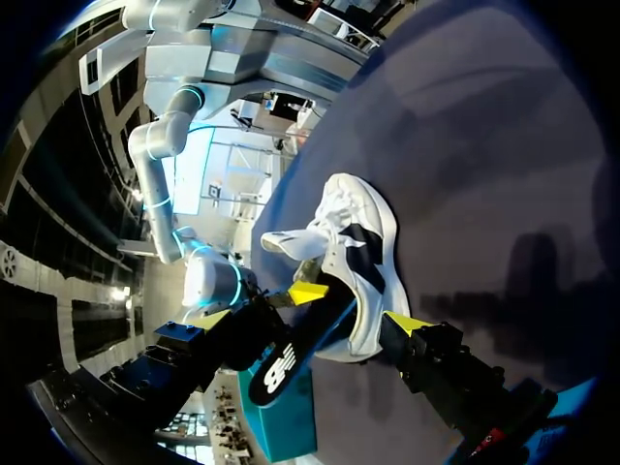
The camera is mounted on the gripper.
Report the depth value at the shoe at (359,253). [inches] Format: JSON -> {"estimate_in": 9.6}
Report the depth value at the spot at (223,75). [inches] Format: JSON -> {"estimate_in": 18.2}
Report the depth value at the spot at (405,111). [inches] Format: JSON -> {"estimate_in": 10.0}
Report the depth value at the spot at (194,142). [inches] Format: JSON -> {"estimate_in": 71.4}
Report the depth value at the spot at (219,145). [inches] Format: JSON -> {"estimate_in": 121.5}
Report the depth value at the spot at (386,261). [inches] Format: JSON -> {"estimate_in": 9.9}
